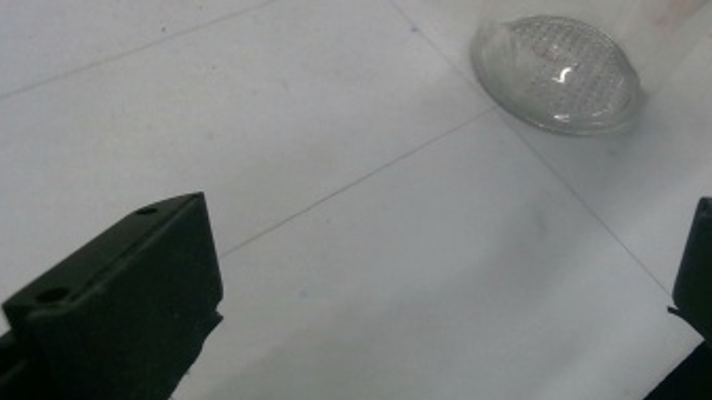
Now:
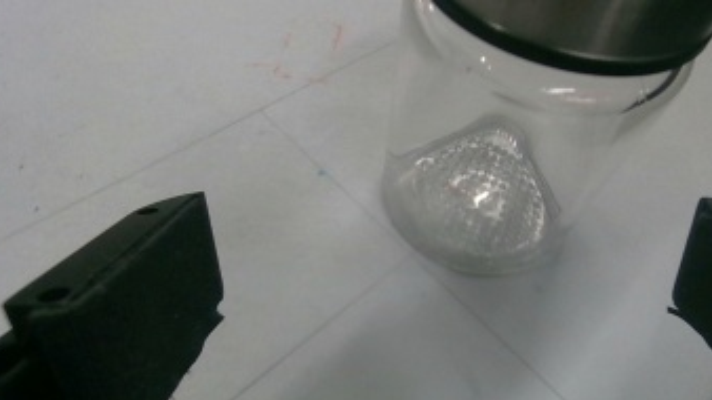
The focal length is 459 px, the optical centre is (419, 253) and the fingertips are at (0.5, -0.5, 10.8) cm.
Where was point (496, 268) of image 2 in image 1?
[574, 128]
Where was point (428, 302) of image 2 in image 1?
[505, 149]
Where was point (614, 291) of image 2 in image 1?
[687, 165]
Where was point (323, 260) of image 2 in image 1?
[411, 101]
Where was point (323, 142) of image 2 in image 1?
[418, 3]
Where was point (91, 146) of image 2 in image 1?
out of view
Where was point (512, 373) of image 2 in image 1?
[578, 220]
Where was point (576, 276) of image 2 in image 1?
[650, 147]
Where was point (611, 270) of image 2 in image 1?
[687, 147]
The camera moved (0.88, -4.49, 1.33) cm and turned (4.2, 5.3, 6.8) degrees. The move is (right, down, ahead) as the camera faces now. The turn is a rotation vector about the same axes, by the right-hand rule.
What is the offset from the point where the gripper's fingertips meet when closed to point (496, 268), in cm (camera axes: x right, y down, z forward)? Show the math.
Same point in image 1: (574, 128)
Lens distortion: small
With the camera's turn undone = (574, 128) rotated by (-4.2, -5.3, -6.8) degrees = (513, 152)
Disparity in y = 152 − 268 = -116 px
Pixels from centre = 152 − 253 = -101 px
Depth = (focal length × move down − pixels from centre × move ahead) ÷ disparity = (459 × (-4.49) − (-101) × 1.33) ÷ (-116) = (-2060.91 − (-134.33)) ÷ (-116) = -1926.58 ÷ (-116) = 16.6 cm
Right of the camera = (x − centre x) × depth ÷ focal length = (496 − 419) × 16.6 ÷ 459 = 2.8 cm
Down from the camera = (y − centre y) × depth ÷ focal length = (268 − 253) × 16.6 ÷ 459 = 0.5 cm
From the fingertips = (right, down, depth) − fingertips = (2.8, 0.5, 16.6) − (0.5, -0.5, 10.8) = (2.3, 1.0, 5.8) cm
Between the fingers? no
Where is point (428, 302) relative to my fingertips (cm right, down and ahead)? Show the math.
Same point in image 1: (505, 149)
Lens distortion: small
With the camera's turn undone = (505, 149) rotated by (-4.2, -5.3, -6.8) degrees = (450, 178)
Disparity in y = 178 − 302 = -124 px
Pixels from centre = 178 − 253 = -75 px
Depth = (focal length × move down − pixels from centre × move ahead) ÷ disparity = (459 × (-4.49) − (-75) × 1.33) ÷ (-124) = (-2060.91 − (-99.75)) ÷ (-124) = -1961.16 ÷ (-124) = 15.8 cm
Right of the camera = (x − centre x) × depth ÷ focal length = (428 − 419) × 15.8 ÷ 459 = 0.3 cm
Down from the camera = (y − centre y) × depth ÷ focal length = (302 − 253) × 15.8 ÷ 459 = 1.7 cm
From the fingertips = (right, down, depth) − fingertips = (0.3, 1.7, 15.8) − (0.5, -0.5, 10.8) = (-0.2, 2.2, 5.0) cm
Between the fingers? no
